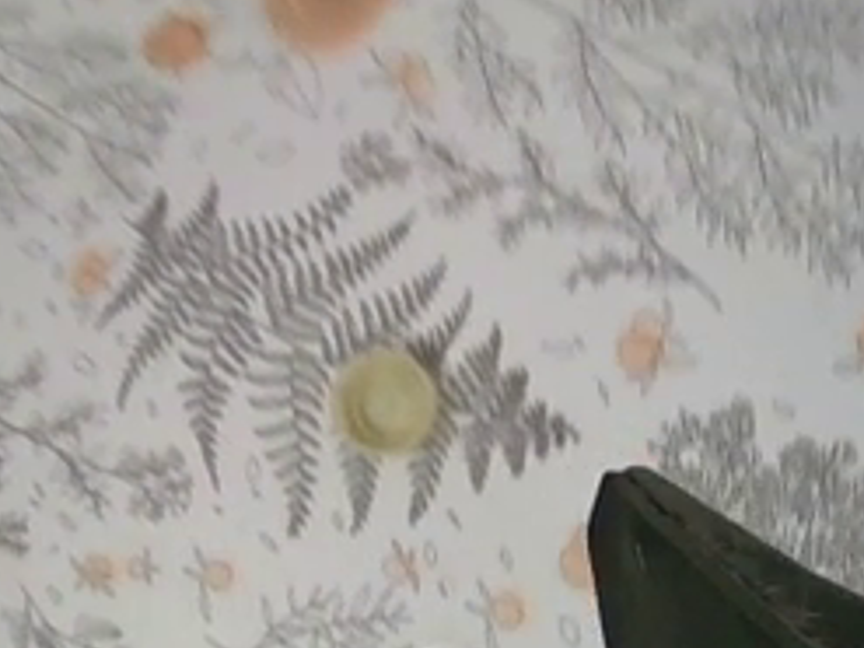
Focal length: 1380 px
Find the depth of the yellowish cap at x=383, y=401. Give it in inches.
approximately 16.0 inches

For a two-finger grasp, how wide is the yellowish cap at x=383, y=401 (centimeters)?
approximately 3.3 centimeters

